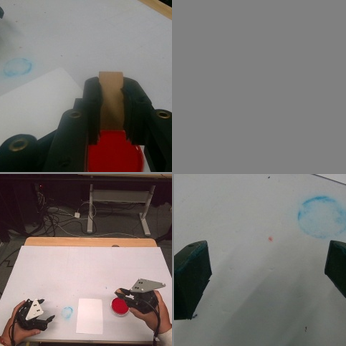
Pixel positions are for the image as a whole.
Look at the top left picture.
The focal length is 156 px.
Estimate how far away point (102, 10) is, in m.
0.41
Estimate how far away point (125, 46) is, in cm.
33.8
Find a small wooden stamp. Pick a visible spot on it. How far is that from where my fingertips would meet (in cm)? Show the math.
Where the fingertips would meet: pixel (109, 95), depth ≈ 11.2 cm
Small wooden stamp: pixel (110, 94), depth ≈ 9.8 cm
Ahead = object depth - fingertip depth = 9.8 - 11.2 = -1.4 cm
Right of the fingertips ≈ 0.0 cm
Down from the fingertips ≈ -0.1 cm
Straight-line distance = √(ahead² + right² + down²) = √((-1.4)² + 0.0² + (-0.1)²) = 1.4 cm
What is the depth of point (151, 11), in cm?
43.4
